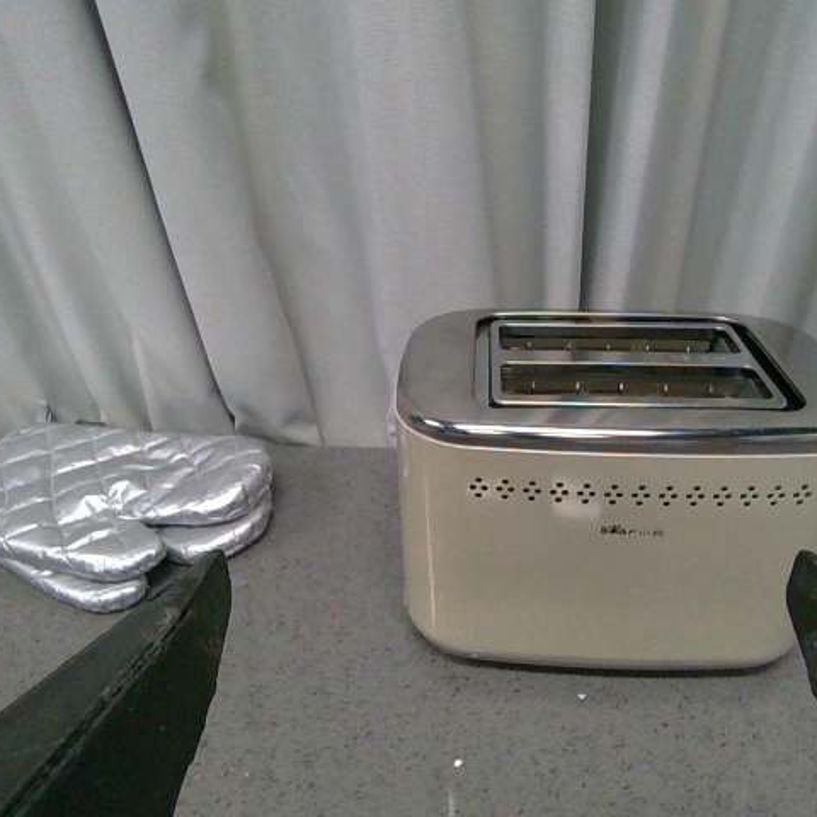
Q: how far are the fingertips from the toaster? Round it.
24 centimeters
